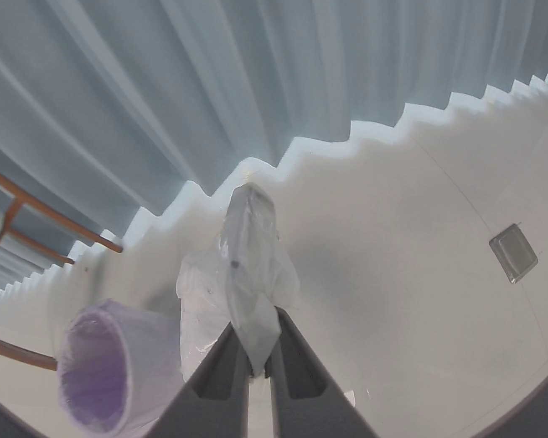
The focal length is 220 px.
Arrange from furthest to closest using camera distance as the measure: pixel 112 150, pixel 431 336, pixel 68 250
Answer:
pixel 68 250, pixel 112 150, pixel 431 336

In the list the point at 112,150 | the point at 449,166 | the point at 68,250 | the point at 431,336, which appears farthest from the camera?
the point at 68,250

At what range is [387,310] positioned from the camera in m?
0.40

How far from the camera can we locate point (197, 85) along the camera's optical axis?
0.44m

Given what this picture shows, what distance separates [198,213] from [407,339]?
65.0 centimetres

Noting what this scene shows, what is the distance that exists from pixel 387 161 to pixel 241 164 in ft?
1.49

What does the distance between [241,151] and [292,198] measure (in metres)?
0.21

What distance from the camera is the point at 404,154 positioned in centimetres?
57.5

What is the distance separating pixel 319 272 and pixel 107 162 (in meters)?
0.59

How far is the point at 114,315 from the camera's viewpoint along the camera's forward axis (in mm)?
290

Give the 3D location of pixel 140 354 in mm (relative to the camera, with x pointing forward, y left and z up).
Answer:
(265, 197, -208)

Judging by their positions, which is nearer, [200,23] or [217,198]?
[200,23]

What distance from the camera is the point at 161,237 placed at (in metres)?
0.67

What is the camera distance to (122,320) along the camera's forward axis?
28.9cm

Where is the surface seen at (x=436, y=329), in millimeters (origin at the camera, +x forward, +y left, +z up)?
(353, -327, -225)

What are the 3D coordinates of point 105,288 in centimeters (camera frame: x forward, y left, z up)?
(63.1, 59.4, -25.7)

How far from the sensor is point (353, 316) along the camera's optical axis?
1.370ft

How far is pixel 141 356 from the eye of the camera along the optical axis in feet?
0.86

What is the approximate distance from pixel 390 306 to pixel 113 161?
73.1 centimetres

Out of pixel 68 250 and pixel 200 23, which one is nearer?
pixel 200 23

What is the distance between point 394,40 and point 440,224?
1.499 ft

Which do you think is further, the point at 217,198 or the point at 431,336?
the point at 217,198

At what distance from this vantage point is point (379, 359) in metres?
0.36
